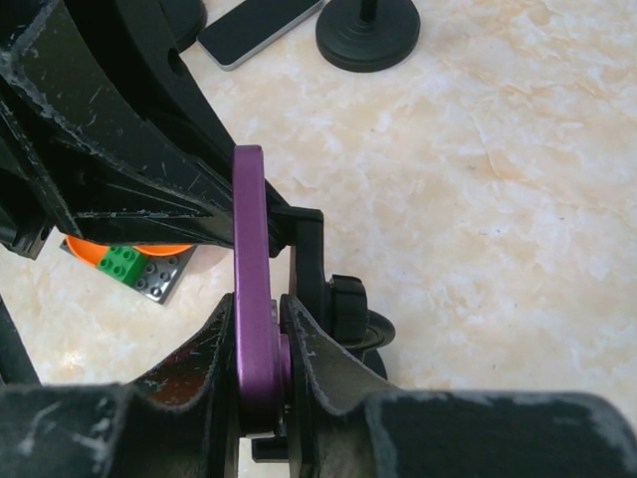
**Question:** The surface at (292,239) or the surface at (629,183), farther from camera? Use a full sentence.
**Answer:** Of the two, the surface at (292,239) and the surface at (629,183), the farther is the surface at (629,183).

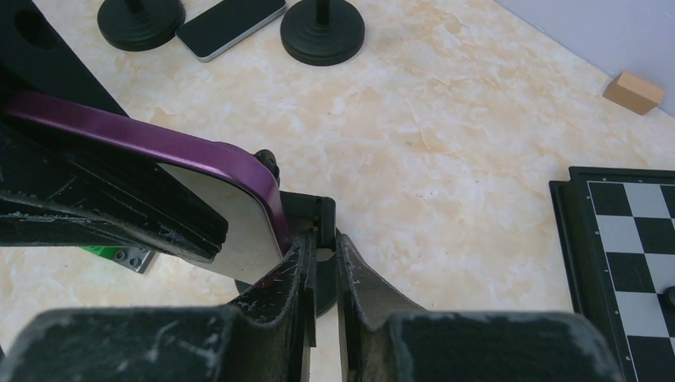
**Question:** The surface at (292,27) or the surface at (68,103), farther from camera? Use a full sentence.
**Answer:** Of the two, the surface at (292,27) and the surface at (68,103), the farther is the surface at (292,27).

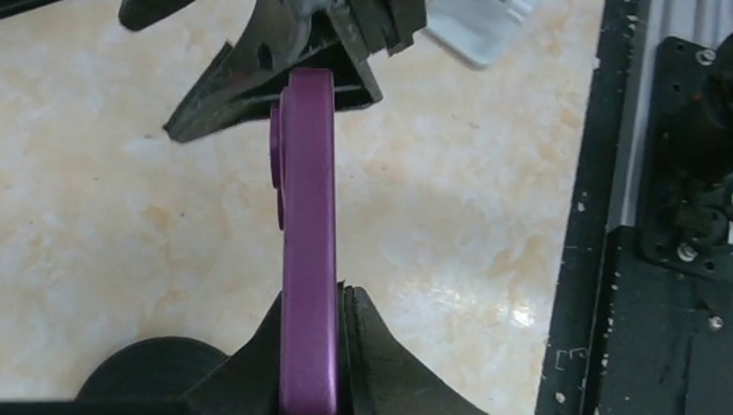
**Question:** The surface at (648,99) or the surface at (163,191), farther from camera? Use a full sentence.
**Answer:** Of the two, the surface at (648,99) and the surface at (163,191), the farther is the surface at (648,99).

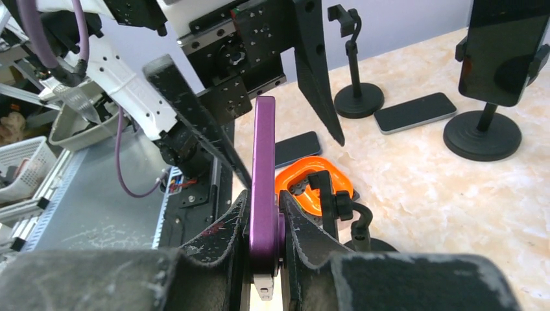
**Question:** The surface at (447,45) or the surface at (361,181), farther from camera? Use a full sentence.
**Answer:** Of the two, the surface at (447,45) and the surface at (361,181), the farther is the surface at (447,45).

